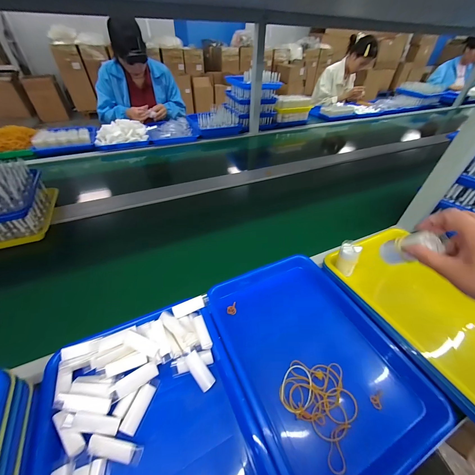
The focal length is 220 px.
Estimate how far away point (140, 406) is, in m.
0.296
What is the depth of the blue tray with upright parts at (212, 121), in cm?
120.4
